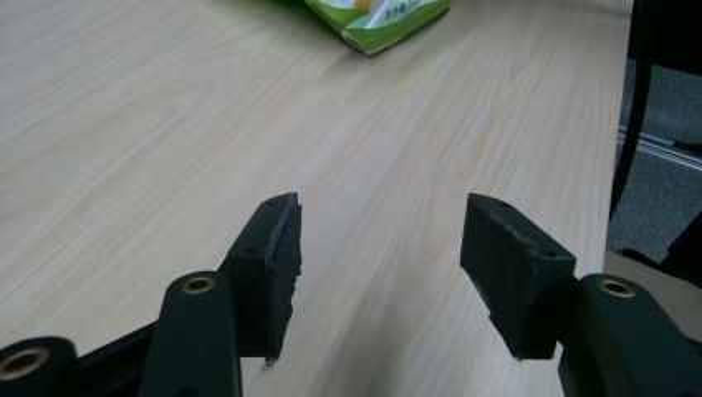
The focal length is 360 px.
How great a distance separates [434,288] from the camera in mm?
149

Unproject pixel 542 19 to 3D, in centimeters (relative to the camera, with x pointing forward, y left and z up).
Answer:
(28.4, -15.2, 14.3)

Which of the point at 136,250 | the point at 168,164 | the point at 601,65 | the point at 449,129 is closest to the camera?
the point at 136,250

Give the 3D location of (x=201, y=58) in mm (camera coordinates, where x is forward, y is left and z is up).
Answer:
(238, 100, 93)

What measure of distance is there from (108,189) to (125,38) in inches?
5.42

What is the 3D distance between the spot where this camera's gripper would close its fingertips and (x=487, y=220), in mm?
35

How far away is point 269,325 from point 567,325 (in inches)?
2.35

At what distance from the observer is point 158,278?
0.486 feet

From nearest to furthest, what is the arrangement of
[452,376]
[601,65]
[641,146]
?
[452,376], [601,65], [641,146]

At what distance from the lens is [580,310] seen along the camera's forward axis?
66 millimetres

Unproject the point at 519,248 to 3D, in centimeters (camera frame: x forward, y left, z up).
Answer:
(7.6, -3.5, -1.1)

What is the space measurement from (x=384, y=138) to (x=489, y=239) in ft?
0.397

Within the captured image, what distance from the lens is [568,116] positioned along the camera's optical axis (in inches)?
8.49

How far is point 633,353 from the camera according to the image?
0.171 feet

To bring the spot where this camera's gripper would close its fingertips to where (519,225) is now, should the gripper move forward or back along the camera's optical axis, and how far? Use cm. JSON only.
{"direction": "back", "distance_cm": 3.2}

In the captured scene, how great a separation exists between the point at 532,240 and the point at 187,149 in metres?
0.174

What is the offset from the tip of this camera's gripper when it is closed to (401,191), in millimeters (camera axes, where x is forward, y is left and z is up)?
(65, -15, 11)

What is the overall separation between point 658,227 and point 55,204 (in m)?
1.192

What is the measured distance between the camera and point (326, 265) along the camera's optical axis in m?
0.154

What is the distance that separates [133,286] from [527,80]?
0.824ft

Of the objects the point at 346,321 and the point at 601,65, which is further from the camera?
the point at 601,65

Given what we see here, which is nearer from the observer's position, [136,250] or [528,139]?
[136,250]

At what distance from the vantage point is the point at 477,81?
0.765 ft

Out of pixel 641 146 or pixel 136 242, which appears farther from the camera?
pixel 641 146

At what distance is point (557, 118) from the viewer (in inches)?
8.45

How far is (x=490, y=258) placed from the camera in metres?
0.087

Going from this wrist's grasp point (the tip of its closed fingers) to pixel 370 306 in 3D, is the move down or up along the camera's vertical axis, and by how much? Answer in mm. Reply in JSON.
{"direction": "down", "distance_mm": 36}
